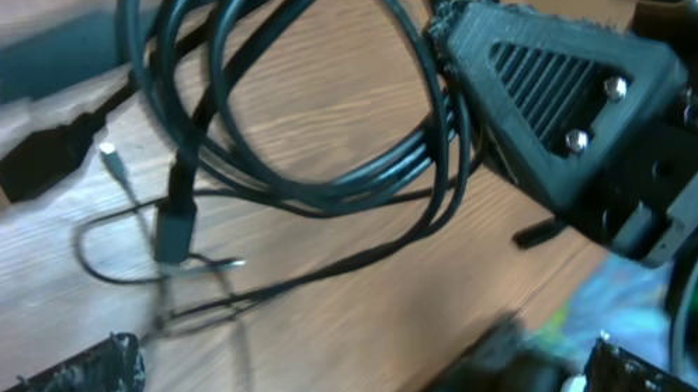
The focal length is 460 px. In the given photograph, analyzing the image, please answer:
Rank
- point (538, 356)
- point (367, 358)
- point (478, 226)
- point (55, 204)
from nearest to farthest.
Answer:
point (55, 204)
point (538, 356)
point (367, 358)
point (478, 226)

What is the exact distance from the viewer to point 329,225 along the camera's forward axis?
1.760 feet

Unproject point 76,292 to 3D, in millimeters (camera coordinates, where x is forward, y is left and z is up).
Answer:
(394, 230, -82)

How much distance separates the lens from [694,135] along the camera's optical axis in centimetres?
15.0

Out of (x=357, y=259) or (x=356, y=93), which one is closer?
(x=357, y=259)

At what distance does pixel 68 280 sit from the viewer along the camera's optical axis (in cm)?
39.3

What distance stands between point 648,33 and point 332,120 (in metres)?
0.423

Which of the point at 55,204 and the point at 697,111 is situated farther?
the point at 55,204

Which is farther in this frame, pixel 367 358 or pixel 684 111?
pixel 367 358

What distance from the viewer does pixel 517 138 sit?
0.490ft

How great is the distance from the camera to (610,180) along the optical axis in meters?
0.155

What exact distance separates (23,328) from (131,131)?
0.622 feet

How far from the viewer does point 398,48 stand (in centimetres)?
66.1

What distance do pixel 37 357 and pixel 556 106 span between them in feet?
1.371

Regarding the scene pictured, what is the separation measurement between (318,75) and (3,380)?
16.86 inches

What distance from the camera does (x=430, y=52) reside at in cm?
14.1

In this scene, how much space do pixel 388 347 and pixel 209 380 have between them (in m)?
0.209

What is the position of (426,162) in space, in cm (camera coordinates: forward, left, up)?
(15.5, -2.6, 1.1)

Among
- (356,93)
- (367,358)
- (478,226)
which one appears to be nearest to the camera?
(367,358)

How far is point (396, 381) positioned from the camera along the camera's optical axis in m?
0.538

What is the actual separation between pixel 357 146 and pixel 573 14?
1.774ft

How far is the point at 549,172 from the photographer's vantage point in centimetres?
15.4

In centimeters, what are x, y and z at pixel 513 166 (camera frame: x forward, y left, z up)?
(16.2, -5.9, 1.1)
